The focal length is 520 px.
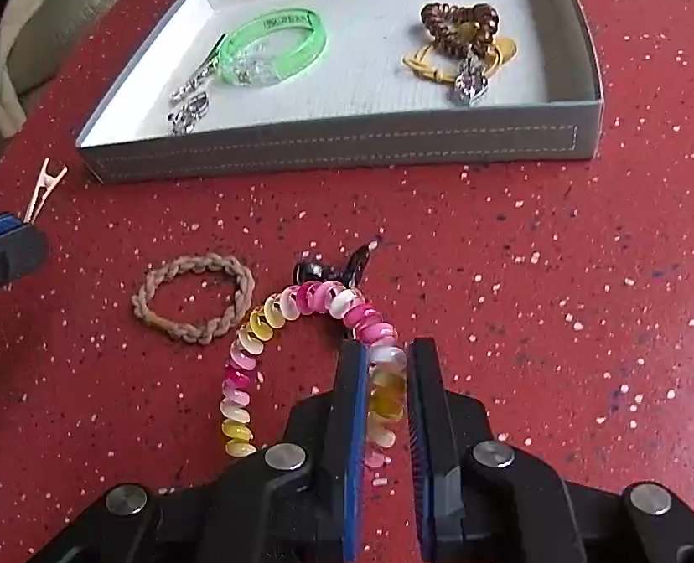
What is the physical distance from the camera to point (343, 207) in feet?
0.80

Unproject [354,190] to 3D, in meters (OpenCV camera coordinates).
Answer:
(0.004, -0.044, 0.246)

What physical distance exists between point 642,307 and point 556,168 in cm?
7.9

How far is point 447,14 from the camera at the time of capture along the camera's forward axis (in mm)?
289

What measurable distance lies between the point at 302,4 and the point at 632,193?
0.29m

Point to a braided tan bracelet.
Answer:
[193, 299]

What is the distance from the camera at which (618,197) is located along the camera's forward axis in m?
0.21

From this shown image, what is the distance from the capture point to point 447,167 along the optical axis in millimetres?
239

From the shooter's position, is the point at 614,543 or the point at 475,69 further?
the point at 475,69

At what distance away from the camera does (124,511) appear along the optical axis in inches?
2.57

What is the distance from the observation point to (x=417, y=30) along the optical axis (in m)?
0.30

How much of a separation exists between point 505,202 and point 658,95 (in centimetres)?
11.6

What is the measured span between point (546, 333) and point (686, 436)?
6.8 centimetres

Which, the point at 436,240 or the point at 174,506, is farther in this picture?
the point at 436,240

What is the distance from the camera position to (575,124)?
0.20 metres

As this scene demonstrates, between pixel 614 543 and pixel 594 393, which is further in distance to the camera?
pixel 594 393

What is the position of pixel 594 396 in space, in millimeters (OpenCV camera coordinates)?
(88, 43, 168)

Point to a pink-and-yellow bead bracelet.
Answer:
(241, 358)

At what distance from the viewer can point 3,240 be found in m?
0.16
